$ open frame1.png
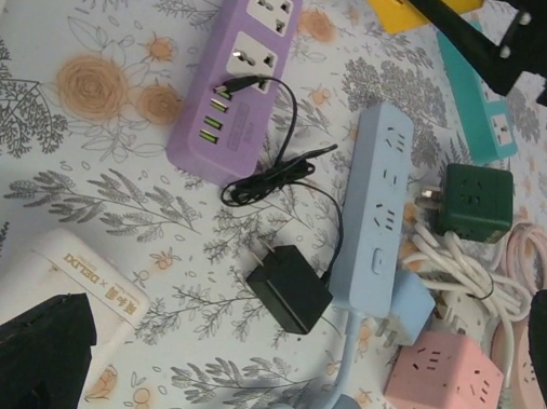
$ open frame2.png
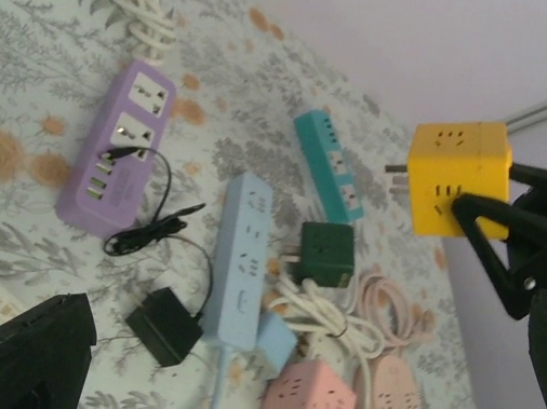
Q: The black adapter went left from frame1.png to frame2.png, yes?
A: yes
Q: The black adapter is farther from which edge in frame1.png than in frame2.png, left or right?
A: left
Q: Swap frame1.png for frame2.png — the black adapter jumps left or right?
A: left
